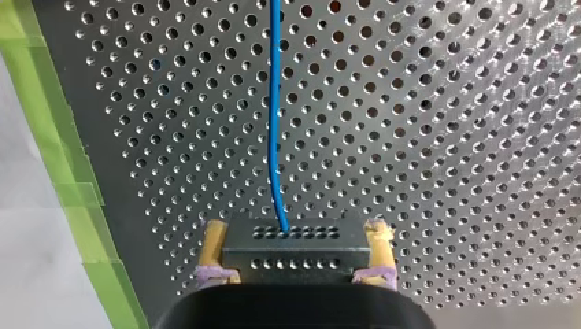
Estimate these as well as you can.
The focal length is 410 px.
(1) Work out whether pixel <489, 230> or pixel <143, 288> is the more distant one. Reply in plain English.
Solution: Measured from the camera, the farther of pixel <489, 230> and pixel <143, 288> is pixel <143, 288>.
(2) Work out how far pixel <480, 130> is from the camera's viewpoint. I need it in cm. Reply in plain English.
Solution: The z-distance from the camera to pixel <480, 130> is 31.8 centimetres.
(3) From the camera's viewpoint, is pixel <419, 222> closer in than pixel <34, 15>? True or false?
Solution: false
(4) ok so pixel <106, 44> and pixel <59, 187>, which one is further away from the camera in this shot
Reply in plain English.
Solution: Of the pair pixel <106, 44> and pixel <59, 187>, the one farther out is pixel <59, 187>.
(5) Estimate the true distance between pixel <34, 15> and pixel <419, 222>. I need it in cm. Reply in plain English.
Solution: The 3D distance between pixel <34, 15> and pixel <419, 222> comes to 34.9 centimetres.
